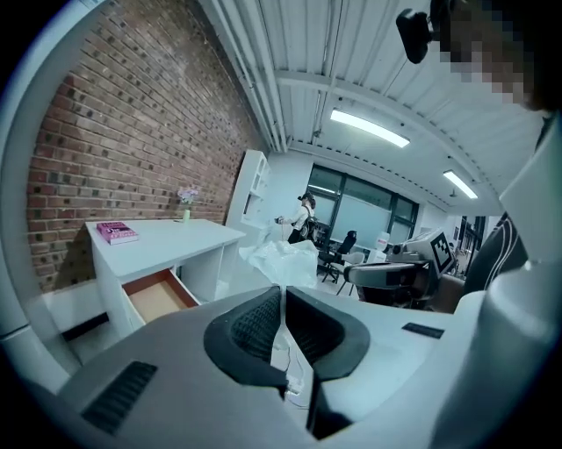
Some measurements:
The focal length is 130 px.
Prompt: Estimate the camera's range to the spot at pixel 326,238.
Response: 3.6 metres.

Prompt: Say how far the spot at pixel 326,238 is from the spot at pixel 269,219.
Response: 1.7 metres.

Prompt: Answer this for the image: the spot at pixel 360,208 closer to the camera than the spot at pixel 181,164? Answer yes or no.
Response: No.

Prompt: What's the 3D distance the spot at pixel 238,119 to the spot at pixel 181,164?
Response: 1.2 metres.

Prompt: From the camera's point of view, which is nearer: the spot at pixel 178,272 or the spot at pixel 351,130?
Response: The spot at pixel 178,272.

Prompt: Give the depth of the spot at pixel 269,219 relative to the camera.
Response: 3.4 metres.

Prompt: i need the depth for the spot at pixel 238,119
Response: 1.6 metres.

